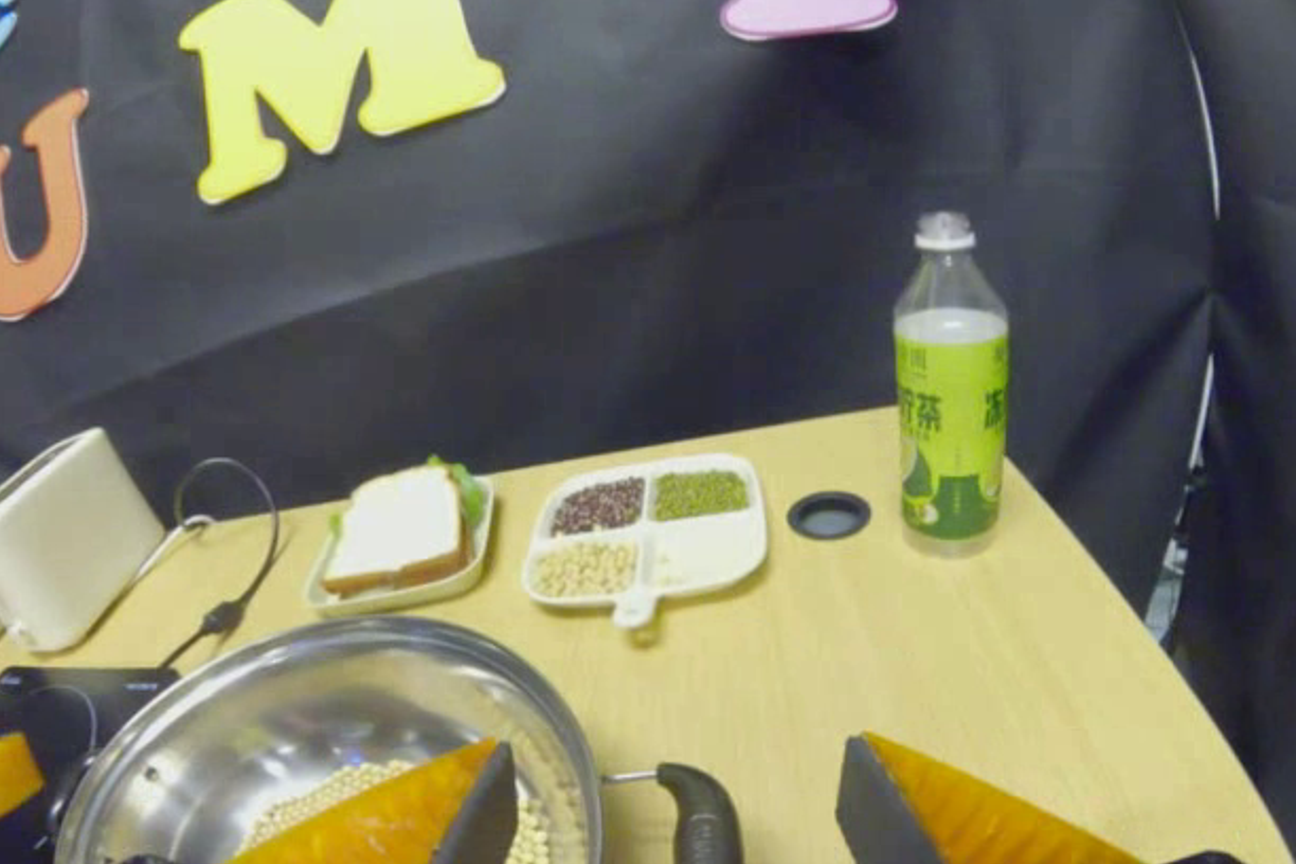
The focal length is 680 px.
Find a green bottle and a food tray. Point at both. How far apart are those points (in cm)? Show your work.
Green bottle: pixel (951, 344), depth ≈ 31.1 cm
Food tray: pixel (697, 551), depth ≈ 42.6 cm
Offset in the image plane ≈ 17.5 cm
Depth offset = 42.6 - 31.1 = 11.5 cm
Total distance = √(offset in the image plane² + depth offset²) = √(17.5² + 11.5²) = 20.9 cm
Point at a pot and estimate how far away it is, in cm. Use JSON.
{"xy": [378, 689], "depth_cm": 30.9}
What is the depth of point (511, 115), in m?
0.552
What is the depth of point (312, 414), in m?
0.698
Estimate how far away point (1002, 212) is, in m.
0.576
